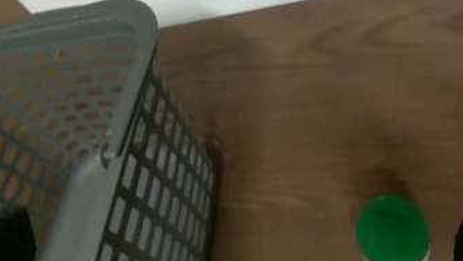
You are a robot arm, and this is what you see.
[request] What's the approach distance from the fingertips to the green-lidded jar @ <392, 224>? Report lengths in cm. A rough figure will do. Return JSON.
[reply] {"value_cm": 24}
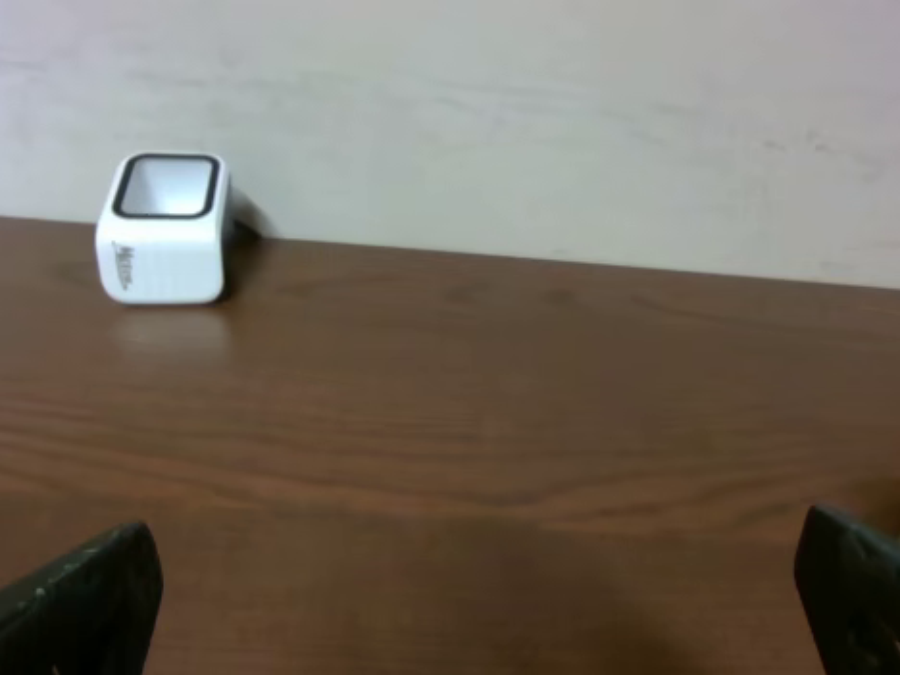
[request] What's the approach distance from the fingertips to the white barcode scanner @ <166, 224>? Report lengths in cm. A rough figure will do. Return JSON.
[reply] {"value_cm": 37}
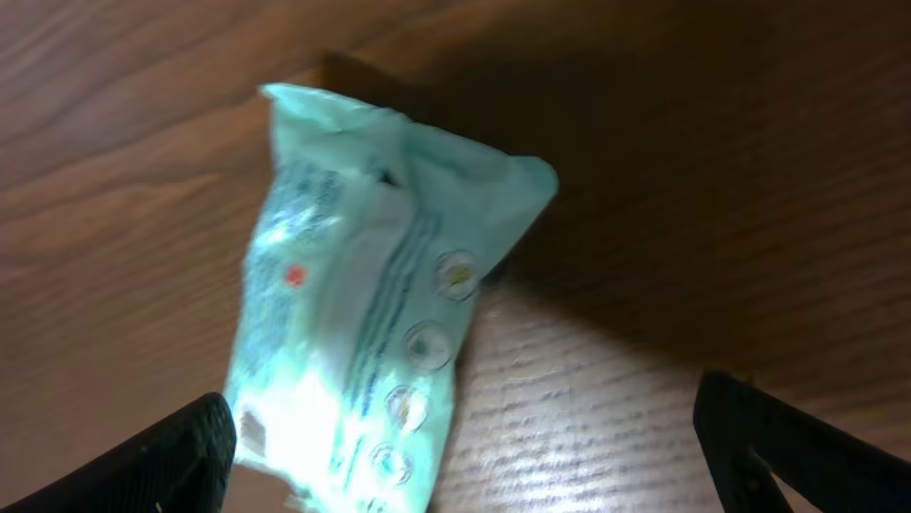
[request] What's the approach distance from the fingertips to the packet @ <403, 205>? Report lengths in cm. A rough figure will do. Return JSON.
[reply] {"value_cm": 4}
